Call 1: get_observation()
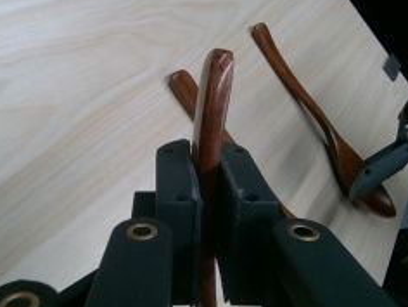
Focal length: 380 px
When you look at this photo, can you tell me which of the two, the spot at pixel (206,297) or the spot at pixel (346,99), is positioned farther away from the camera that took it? the spot at pixel (346,99)
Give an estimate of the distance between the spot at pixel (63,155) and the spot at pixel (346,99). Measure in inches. 11.3 inches
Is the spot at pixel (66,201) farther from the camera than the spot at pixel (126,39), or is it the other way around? the spot at pixel (126,39)
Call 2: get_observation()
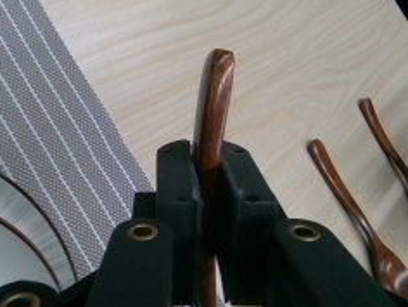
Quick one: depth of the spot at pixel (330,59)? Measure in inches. 16.8 inches
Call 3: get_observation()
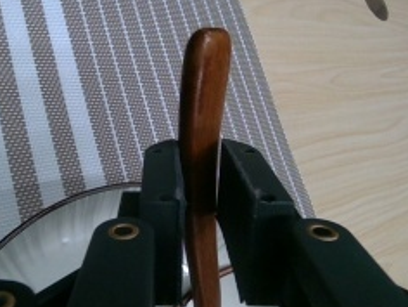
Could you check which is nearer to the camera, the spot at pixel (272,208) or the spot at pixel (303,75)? the spot at pixel (272,208)
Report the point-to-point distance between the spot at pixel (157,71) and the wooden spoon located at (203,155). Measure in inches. 6.0 inches
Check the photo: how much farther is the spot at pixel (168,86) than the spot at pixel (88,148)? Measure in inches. 1.7 inches
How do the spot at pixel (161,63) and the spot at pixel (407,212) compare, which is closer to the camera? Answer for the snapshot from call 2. the spot at pixel (161,63)
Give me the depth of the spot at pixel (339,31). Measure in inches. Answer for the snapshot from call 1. 16.5 inches
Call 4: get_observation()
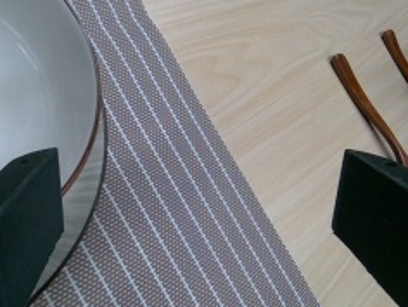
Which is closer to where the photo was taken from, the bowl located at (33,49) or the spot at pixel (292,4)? the bowl located at (33,49)
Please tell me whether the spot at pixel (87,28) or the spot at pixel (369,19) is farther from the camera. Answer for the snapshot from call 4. the spot at pixel (369,19)
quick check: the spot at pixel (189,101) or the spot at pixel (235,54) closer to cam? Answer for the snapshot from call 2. the spot at pixel (189,101)
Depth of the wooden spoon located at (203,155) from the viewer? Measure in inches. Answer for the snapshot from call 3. 3.8 inches
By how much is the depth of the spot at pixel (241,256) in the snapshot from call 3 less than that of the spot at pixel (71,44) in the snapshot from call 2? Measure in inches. 6.7 inches
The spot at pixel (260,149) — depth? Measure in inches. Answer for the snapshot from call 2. 12.9 inches
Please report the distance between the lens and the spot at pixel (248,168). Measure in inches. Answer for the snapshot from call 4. 10.2 inches
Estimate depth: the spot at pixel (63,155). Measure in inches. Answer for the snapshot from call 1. 6.9 inches
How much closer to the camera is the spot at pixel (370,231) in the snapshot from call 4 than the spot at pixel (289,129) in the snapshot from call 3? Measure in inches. 8.1 inches
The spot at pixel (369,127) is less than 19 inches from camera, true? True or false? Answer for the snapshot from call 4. true
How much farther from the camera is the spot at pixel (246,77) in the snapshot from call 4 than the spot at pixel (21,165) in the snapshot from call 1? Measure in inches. 5.0 inches
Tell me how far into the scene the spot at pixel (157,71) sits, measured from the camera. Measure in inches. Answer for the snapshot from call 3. 9.3 inches
